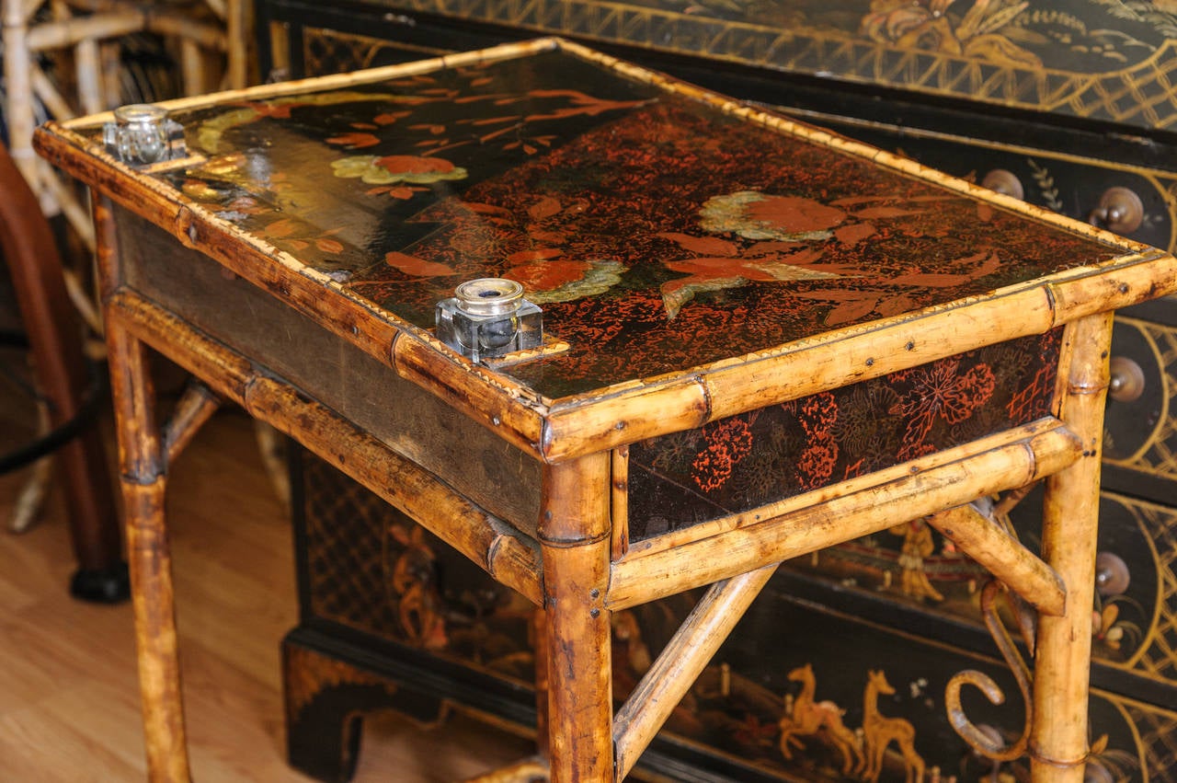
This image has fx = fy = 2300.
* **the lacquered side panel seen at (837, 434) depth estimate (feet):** 4.7
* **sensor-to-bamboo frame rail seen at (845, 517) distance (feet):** 4.7
